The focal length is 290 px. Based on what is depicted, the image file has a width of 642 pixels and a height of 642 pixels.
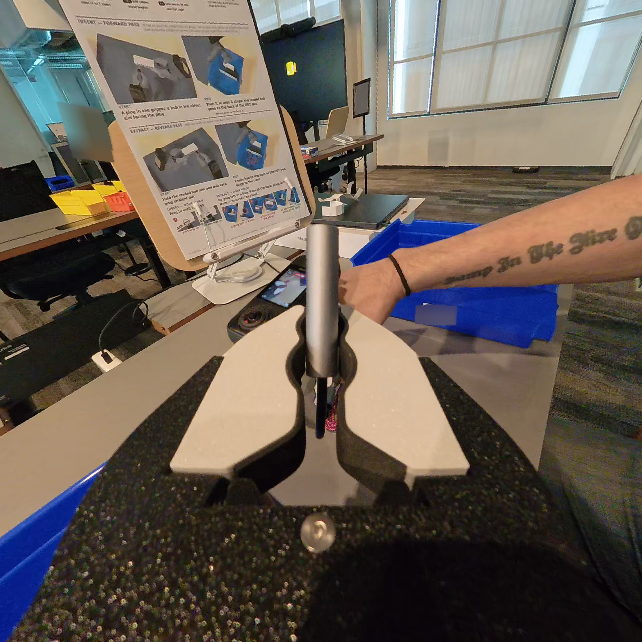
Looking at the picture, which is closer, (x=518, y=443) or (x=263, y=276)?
(x=518, y=443)

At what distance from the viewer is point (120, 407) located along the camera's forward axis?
0.415 metres

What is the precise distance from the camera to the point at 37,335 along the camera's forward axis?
1.644 feet

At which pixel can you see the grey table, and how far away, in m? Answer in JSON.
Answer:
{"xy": [89, 426], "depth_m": 0.394}

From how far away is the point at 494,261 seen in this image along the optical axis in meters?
0.293

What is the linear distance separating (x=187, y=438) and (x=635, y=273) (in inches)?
16.32

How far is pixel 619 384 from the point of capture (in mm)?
1238

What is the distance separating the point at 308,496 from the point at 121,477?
27.2 centimetres

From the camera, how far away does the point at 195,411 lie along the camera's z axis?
7.4 cm

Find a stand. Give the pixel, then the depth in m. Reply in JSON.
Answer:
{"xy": [137, 173], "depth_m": 0.457}

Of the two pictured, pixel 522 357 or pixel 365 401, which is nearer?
pixel 365 401

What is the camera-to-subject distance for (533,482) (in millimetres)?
59

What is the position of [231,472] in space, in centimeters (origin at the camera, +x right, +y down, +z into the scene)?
(-1.9, 3.2, 6.1)

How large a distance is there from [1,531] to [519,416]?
0.573m

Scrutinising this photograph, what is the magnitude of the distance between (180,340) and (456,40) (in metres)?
5.724

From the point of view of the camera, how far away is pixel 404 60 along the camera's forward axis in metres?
4.601

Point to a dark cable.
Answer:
(319, 407)

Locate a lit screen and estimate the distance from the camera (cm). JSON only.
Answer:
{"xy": [285, 284], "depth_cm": 24.9}

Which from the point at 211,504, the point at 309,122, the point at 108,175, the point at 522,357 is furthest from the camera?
the point at 309,122

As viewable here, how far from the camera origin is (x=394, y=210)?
726mm

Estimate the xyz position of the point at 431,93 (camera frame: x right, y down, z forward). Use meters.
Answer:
(1.709, -3.510, 4.593)

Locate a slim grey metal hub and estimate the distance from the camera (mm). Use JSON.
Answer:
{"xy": [321, 302], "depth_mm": 107}
